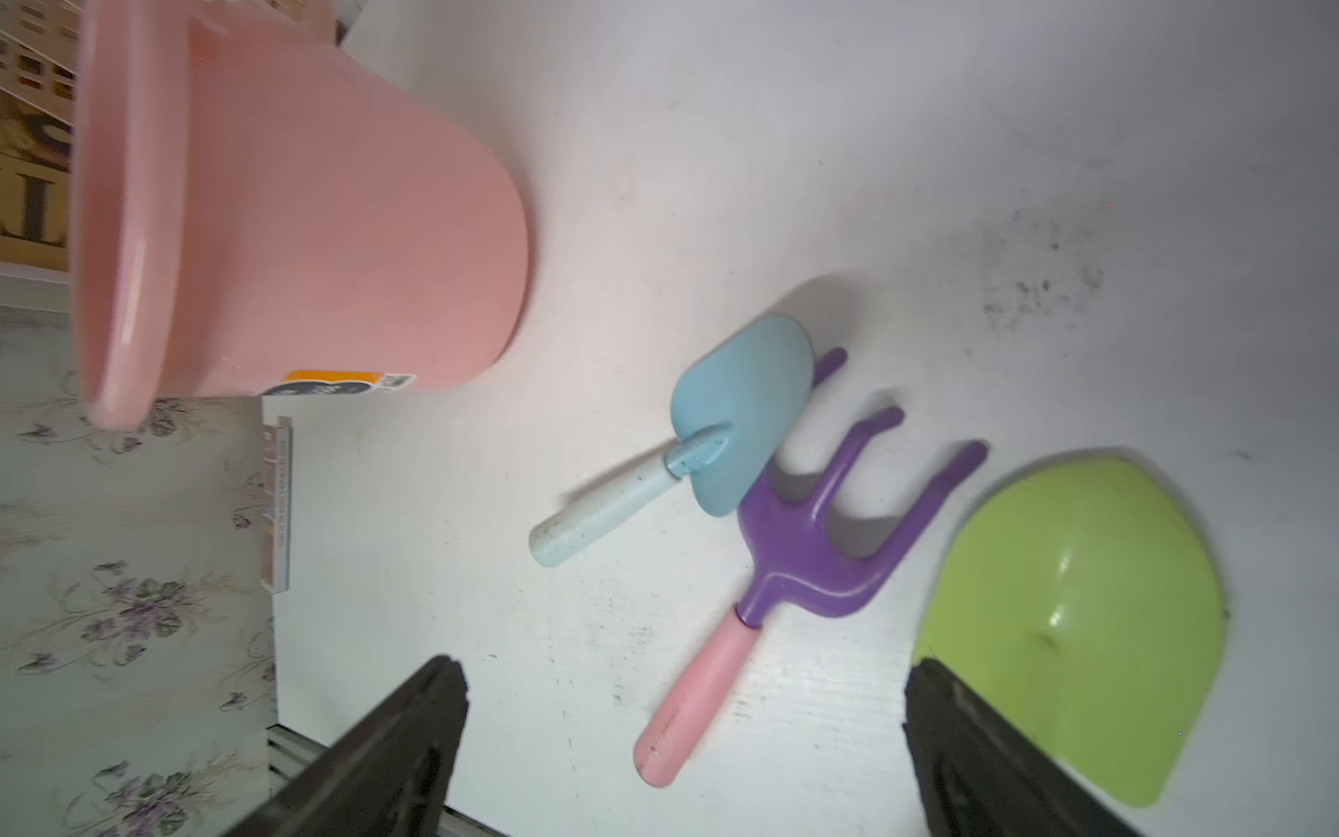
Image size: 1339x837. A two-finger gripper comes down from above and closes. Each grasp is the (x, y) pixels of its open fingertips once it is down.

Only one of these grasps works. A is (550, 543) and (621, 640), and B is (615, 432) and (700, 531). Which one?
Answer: B

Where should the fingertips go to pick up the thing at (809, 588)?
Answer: [[641, 448], [681, 502]]

